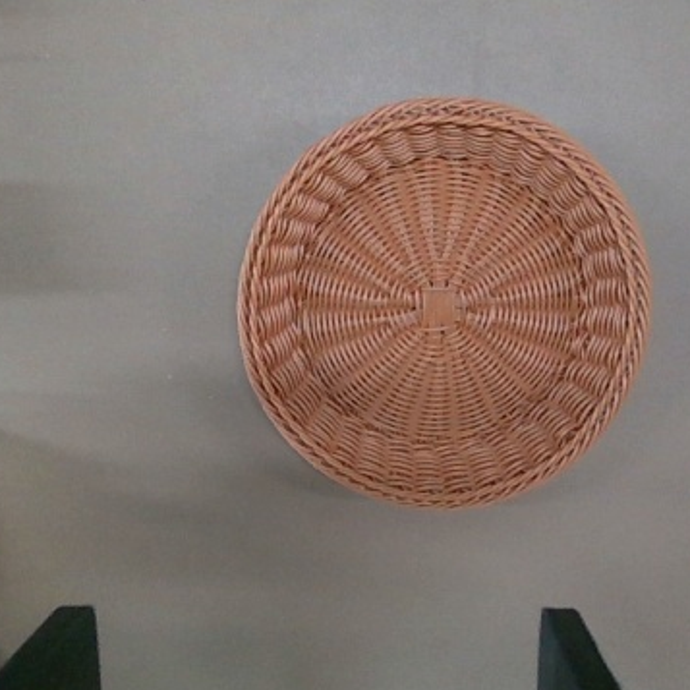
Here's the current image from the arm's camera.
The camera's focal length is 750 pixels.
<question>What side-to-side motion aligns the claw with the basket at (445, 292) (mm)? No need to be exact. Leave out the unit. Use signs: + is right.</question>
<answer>+64</answer>
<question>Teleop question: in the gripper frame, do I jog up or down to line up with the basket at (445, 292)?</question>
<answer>up</answer>
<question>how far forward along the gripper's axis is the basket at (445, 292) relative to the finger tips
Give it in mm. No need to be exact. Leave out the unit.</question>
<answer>420</answer>
